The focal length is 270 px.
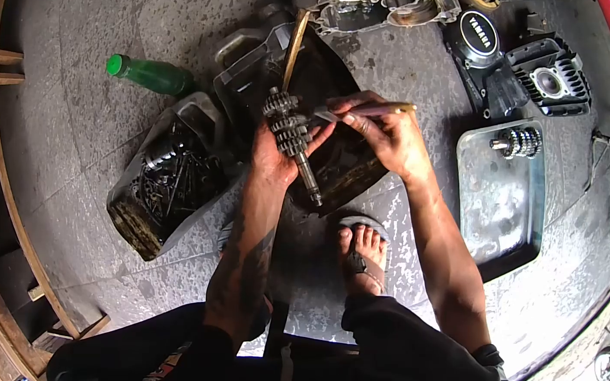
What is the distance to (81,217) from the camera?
0.539 m

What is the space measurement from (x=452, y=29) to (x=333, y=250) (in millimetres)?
510

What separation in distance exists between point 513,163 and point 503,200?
0.295ft

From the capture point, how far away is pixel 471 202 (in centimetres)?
49.3

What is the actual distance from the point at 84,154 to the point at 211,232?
399mm

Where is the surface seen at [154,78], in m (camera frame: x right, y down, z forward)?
(-0.239, -0.174, 0.346)

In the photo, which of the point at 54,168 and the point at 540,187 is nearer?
the point at 540,187

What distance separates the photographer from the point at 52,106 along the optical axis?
0.469 meters

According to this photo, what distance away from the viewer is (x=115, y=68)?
0.811 feet

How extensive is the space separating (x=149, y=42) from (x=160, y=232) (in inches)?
16.43

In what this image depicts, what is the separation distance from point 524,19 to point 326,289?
2.649 ft

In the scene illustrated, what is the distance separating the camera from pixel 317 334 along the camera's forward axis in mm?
578

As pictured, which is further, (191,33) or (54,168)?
(54,168)

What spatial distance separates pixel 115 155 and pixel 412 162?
60.0 centimetres

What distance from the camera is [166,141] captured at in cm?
43.0

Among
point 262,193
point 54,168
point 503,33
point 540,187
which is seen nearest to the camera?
point 262,193

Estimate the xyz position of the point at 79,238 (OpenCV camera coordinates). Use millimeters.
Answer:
(-639, 155, 552)

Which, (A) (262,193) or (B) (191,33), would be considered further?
(B) (191,33)

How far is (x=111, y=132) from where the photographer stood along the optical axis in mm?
487

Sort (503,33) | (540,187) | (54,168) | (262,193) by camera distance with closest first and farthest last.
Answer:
(262,193), (503,33), (540,187), (54,168)

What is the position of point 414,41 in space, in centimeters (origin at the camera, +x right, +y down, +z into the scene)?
(22.0, -28.4, 43.0)

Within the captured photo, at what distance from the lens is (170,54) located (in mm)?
448

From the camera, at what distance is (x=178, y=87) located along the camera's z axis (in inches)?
15.67
